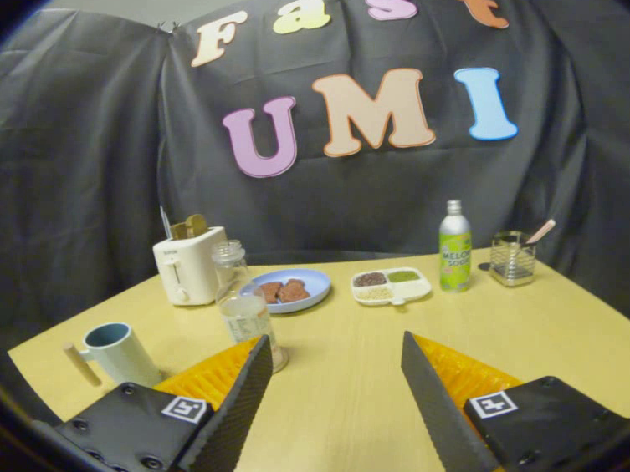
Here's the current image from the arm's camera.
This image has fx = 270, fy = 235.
Prompt: What's the as-the-crow-flies distance from the spot at (x=481, y=227) to the spot at (x=383, y=121), in mm?
Response: ~468 mm.

Prompt: Depth of the spot at (x=165, y=130) from the viewer, in mm?
Response: ~1039 mm.

Prompt: What distance separates the spot at (x=426, y=114) from the camera, in mm?
Response: ~680 mm.

Prompt: Range to the spot at (x=294, y=101), in mm?
Response: ~819 mm.

Prompt: Give the depth of the spot at (x=216, y=224) relative to the camera. Use mm.
Response: ~1087 mm.

